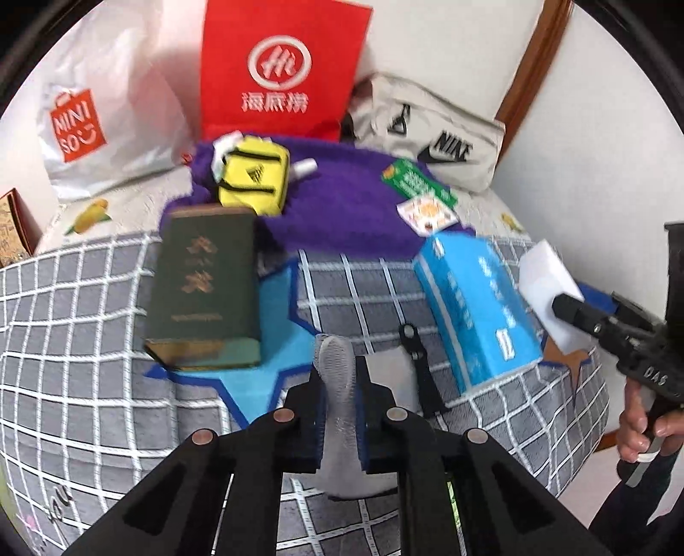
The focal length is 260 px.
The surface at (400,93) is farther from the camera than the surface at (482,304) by 0.124 m.
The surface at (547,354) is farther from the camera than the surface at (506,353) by 0.080 m.
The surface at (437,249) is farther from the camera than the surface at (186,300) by 0.101 m.
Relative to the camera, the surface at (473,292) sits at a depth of 0.215 m.
